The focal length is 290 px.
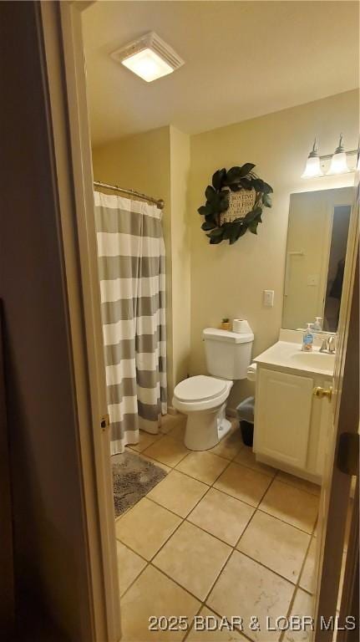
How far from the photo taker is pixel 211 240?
233 centimetres

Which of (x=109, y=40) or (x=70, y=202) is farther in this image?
(x=109, y=40)

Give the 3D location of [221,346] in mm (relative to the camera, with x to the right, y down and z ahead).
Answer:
(327, 200, 2266)

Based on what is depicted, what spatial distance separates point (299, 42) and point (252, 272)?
50.7 inches

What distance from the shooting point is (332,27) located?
1259mm

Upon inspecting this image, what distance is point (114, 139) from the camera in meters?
2.40

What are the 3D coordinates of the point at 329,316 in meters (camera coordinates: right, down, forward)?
(1.02, -0.03, 1.97)

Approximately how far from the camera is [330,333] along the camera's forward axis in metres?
1.96

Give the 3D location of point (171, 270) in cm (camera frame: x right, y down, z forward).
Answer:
(-7, -42, 238)

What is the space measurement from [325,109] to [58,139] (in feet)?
6.13

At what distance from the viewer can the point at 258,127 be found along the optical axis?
2.05 m

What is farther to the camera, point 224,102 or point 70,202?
point 224,102

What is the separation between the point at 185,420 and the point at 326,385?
132cm

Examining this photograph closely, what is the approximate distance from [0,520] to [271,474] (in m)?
1.54

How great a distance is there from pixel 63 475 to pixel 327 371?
1.44 m

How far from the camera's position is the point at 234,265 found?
2.33 m

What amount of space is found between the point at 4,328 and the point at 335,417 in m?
1.03

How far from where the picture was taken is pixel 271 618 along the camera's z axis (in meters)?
1.14

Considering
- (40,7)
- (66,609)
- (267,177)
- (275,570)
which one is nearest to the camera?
(40,7)

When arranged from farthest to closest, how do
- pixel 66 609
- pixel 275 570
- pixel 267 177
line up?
pixel 267 177
pixel 275 570
pixel 66 609

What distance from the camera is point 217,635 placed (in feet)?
3.60

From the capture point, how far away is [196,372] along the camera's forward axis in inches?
107
